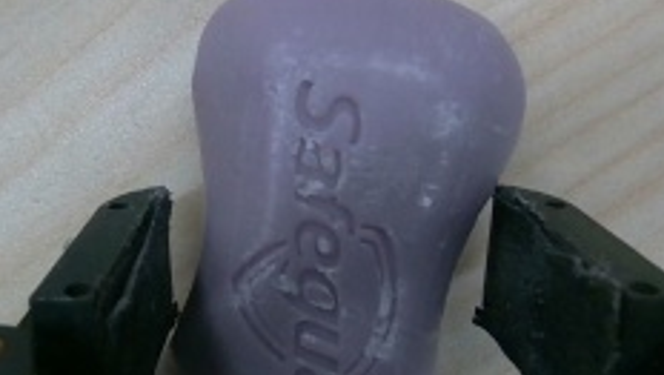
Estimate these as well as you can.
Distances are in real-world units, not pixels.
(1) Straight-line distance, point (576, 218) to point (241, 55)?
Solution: about 0.049m
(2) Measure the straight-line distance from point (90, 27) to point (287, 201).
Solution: about 0.064m
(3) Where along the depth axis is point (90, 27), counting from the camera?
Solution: about 0.113m
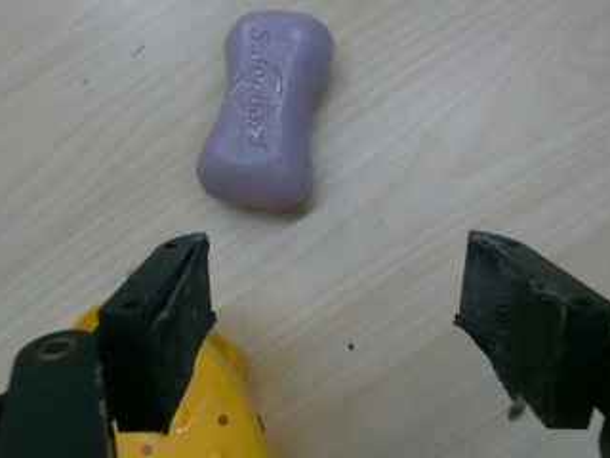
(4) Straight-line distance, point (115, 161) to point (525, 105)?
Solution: about 0.203m
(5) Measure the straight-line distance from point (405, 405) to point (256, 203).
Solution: about 0.106m
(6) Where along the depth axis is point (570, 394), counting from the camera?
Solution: about 0.071m
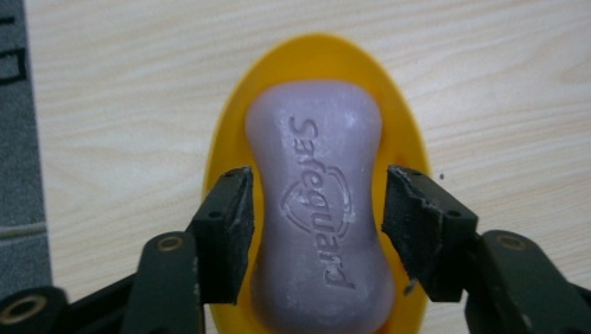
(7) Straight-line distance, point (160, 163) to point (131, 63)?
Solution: about 0.057m
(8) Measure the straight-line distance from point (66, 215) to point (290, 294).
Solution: about 0.127m
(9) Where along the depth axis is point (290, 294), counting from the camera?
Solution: about 0.078m
